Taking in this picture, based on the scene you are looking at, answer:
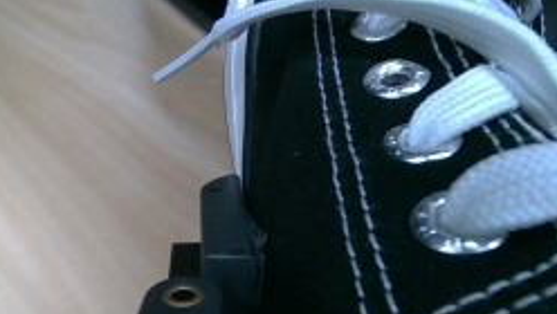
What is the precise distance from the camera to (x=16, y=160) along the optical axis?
0.894 feet

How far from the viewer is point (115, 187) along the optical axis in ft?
0.91

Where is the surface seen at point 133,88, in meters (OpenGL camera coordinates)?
(-0.092, 0.043, -0.302)

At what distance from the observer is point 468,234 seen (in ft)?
0.23

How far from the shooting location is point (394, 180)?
0.248 feet

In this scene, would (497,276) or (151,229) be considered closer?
(497,276)

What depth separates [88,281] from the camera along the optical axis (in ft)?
0.83

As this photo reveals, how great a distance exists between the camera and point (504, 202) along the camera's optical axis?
0.07m

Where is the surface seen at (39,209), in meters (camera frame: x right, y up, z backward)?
(-0.137, -0.030, -0.264)

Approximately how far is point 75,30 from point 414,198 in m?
0.30

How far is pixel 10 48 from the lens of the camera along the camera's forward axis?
0.986 ft

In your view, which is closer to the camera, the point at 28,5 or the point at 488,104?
the point at 488,104

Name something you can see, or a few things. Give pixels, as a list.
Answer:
- sneaker (322,247)
- loose lace (290,5)

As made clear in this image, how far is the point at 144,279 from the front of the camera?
10.14 inches

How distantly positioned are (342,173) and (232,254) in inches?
0.90

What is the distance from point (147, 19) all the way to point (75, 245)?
0.16 m

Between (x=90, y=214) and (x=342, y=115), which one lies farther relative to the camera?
(x=90, y=214)

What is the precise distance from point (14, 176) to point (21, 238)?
1.53 inches
